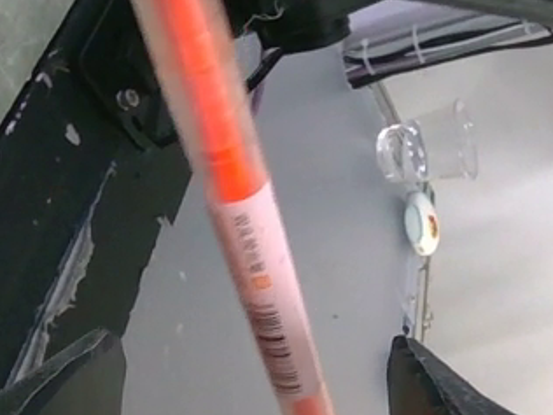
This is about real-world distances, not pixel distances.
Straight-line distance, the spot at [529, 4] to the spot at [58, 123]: 12.7in.
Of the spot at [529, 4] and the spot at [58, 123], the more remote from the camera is the spot at [58, 123].
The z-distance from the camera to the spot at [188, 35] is 3.7in.
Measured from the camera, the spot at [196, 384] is 17.9in away.
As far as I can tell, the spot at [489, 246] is 54.4in from the camera.
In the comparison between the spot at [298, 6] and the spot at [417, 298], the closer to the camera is the spot at [298, 6].
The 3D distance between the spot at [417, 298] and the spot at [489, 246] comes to 21.3in.
